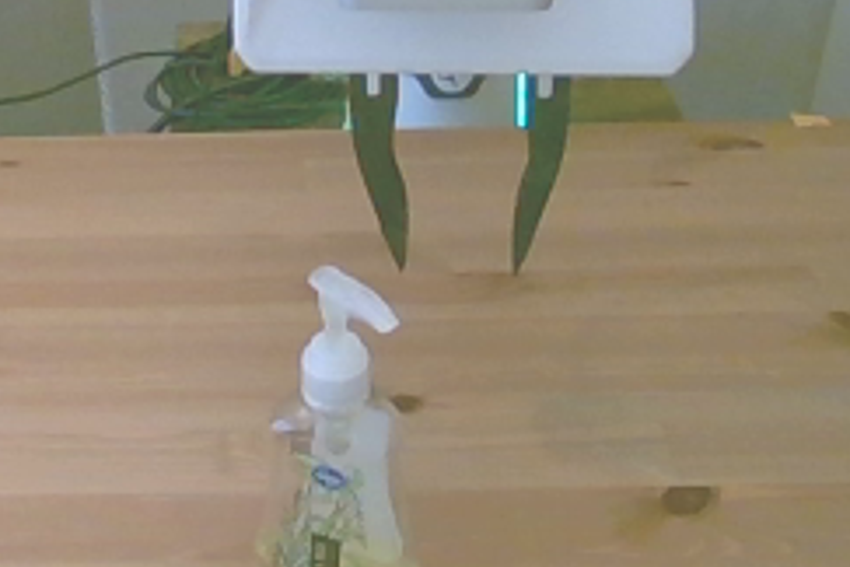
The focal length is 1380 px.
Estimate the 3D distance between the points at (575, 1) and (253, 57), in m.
0.141
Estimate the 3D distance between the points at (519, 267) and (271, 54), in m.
0.150
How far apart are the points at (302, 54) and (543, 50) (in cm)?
10.4
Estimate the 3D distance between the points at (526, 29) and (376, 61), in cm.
6.6
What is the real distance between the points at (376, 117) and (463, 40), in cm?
5.5
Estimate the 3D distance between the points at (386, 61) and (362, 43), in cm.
1.3
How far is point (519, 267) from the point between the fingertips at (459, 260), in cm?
3.0
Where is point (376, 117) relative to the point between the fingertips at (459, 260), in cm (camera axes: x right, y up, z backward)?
-4.2, 6.5, 3.0
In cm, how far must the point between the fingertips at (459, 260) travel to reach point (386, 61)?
10.8
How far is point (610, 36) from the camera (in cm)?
57.3
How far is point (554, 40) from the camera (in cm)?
57.9
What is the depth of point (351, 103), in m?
0.618
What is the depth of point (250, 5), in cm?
60.2
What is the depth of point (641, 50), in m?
0.572
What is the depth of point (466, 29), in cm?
58.6
